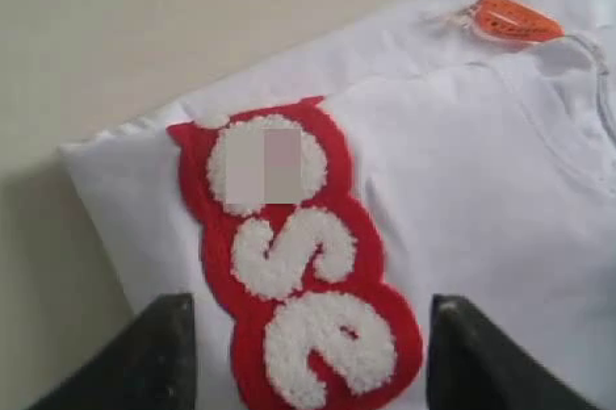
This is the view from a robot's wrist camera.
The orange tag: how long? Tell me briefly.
Around 5 centimeters, longest side.
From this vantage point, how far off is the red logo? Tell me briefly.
24 centimeters.
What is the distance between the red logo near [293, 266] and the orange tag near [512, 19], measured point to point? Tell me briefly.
Estimated: 20 centimeters.
